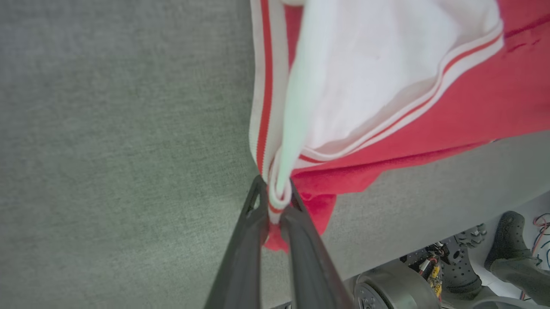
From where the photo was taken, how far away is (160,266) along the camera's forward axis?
131 mm

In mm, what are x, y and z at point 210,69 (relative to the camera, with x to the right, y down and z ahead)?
(-30, -38, 100)

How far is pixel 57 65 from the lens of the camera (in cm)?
9.2

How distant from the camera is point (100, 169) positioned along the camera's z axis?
104 millimetres

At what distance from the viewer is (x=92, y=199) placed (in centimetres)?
10.8

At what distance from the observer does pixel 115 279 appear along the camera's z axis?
13.0cm

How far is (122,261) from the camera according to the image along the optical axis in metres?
0.125

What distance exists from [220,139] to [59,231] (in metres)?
0.105

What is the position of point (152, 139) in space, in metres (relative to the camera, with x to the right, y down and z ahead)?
(-0.060, -0.005, 0.104)

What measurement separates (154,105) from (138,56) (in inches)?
0.90

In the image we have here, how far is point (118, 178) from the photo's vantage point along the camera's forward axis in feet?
0.347

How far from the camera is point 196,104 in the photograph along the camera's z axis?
0.103 metres

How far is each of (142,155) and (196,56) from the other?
0.056 m

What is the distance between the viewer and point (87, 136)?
100 mm

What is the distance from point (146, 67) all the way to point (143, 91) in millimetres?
11

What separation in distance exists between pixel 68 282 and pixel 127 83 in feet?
0.435

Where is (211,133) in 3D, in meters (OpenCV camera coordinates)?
(-0.032, -0.008, 0.107)
